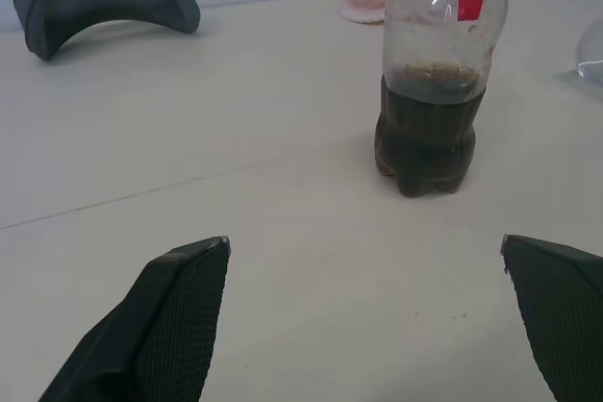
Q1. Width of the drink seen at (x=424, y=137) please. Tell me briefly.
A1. Best guess: 2.3 in.

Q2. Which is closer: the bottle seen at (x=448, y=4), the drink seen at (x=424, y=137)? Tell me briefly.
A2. Should be the bottle.

